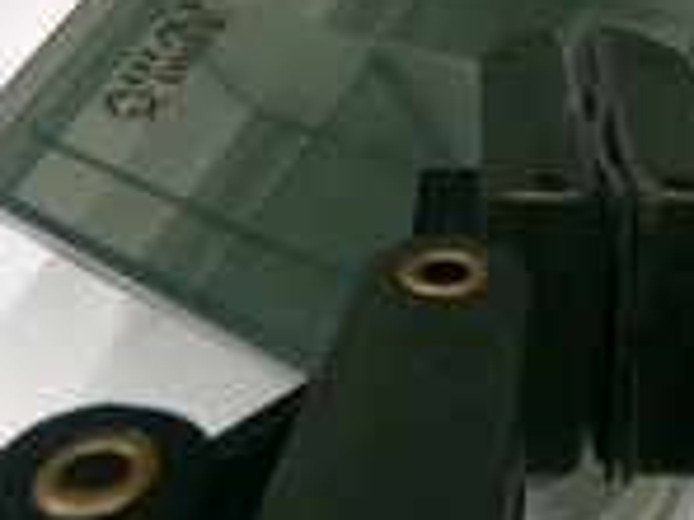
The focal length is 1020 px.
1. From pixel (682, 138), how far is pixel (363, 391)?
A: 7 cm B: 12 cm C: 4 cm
C
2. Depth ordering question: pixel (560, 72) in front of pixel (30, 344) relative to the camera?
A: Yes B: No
A
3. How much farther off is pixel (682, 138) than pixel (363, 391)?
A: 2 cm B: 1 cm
A
